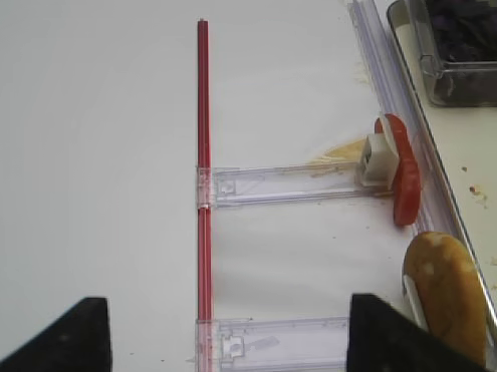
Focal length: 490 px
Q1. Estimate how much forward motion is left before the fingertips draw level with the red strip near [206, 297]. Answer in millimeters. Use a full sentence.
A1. Counting only the direction the gripper points, the red strip near [206, 297] is ahead of the jaw tips by 209 mm.

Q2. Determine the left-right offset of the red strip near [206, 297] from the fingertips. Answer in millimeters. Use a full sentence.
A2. The lateral offset of the red strip near [206, 297] from the gripper fingertips is 13 mm left.

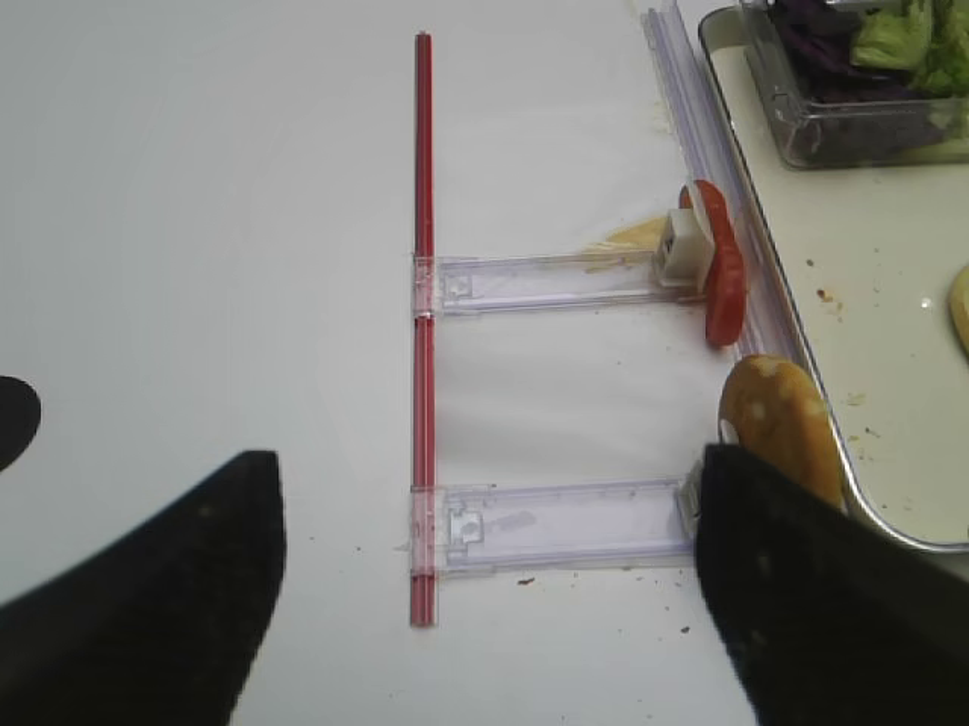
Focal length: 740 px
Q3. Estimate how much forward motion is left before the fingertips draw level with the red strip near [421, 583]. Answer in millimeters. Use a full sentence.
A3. Counting only the direction the gripper points, the red strip near [421, 583] is ahead of the jaw tips by 158 mm.

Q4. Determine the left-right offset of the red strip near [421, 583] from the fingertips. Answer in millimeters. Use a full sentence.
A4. The lateral offset of the red strip near [421, 583] from the gripper fingertips is 27 mm left.

